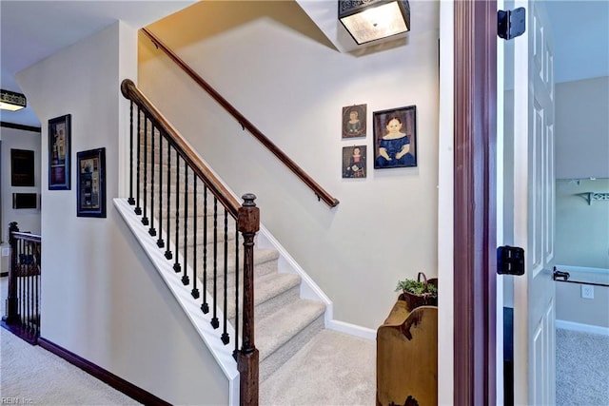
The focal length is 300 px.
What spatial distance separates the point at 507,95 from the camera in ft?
3.36

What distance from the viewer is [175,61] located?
3.42 m

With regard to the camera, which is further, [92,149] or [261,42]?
[261,42]

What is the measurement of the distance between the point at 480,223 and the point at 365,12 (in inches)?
60.2

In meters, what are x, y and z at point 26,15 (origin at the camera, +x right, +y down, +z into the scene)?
(-1.72, -1.16, 1.87)

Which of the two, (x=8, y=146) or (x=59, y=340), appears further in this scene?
(x=8, y=146)

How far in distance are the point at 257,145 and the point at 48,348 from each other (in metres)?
2.40

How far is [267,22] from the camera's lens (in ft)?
9.52

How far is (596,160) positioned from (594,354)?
161 cm

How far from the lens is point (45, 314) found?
2480 mm

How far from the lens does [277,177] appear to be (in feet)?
9.19

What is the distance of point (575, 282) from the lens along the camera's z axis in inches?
99.1

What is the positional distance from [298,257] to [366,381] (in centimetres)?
114

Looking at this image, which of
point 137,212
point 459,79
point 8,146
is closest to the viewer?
point 459,79

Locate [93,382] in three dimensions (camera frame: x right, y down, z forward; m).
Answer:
(-1.40, 1.19, 2.01)

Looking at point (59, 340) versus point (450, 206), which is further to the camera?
point (59, 340)

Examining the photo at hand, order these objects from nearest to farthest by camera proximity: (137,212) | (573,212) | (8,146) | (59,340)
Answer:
(137,212) → (59,340) → (573,212) → (8,146)

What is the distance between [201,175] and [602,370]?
3.00 m

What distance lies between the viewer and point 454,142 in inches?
37.2

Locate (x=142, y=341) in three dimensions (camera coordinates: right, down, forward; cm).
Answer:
(-98, 84, 183)

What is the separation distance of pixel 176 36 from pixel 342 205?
9.50 feet

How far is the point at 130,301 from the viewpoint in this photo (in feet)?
6.20

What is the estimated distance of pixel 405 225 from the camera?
228cm
